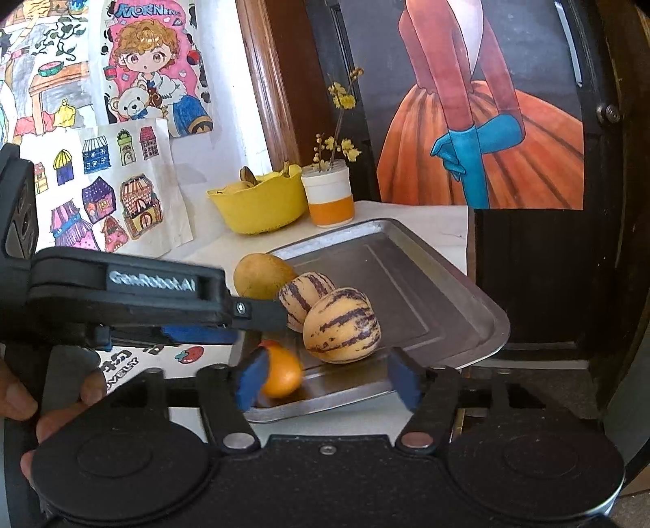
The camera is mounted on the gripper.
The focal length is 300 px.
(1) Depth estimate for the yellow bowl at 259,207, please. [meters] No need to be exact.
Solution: 0.50
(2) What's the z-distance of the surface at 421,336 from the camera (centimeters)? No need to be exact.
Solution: 21
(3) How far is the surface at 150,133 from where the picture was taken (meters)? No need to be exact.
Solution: 0.43
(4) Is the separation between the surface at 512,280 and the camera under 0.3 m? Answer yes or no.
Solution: No.
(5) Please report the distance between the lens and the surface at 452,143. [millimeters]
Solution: 661
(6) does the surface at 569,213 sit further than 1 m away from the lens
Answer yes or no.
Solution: No.
